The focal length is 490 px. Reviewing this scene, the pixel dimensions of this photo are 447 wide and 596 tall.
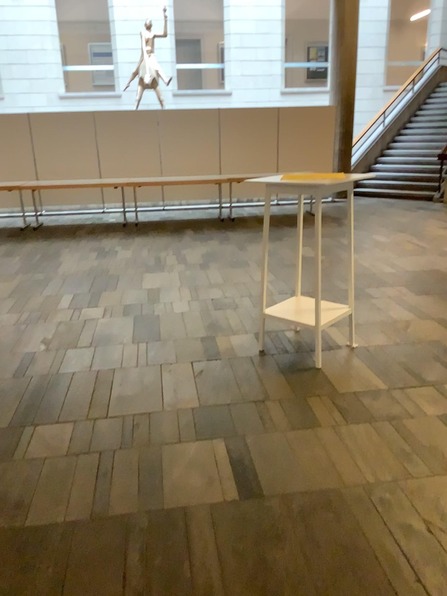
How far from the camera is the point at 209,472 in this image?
7.38ft

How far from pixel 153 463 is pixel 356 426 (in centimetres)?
105

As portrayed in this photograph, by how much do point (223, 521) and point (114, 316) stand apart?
2.55 m

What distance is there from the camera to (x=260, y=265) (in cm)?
334

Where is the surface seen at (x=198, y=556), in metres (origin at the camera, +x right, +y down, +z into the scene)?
(-0.10, 0.95, 1.80)

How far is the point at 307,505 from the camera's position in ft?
6.67

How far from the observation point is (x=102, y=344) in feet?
12.0

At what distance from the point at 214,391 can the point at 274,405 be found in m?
0.39

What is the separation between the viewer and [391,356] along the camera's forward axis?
336 centimetres

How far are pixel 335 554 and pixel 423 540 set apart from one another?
35 cm

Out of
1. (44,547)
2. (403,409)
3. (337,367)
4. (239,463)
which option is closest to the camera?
(44,547)

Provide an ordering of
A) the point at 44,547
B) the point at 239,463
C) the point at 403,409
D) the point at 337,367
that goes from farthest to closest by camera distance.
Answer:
1. the point at 337,367
2. the point at 403,409
3. the point at 239,463
4. the point at 44,547

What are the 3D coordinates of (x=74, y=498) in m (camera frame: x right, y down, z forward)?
(-0.64, 0.86, 2.11)

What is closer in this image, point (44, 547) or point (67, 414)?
point (44, 547)

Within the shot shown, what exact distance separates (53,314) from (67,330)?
0.45m

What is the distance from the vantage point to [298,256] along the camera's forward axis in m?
3.73

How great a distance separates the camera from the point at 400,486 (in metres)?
2.13

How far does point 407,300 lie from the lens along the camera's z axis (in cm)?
438

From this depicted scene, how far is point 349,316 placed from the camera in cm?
401

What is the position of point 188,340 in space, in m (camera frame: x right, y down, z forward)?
(-0.27, 0.33, 3.70)

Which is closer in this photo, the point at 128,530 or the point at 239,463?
the point at 128,530

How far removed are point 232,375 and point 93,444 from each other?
3.31 feet
